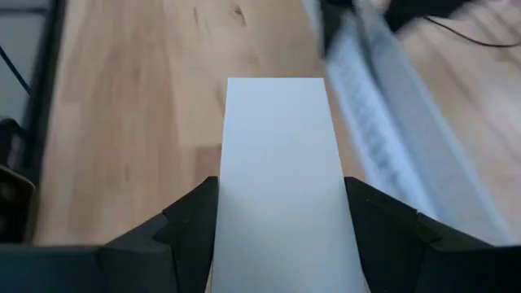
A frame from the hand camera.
Q1. How far is it from the fingertips to the flat white strip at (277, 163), in millimeters? A rough figure will do. Return JSON.
A1. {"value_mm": 14}

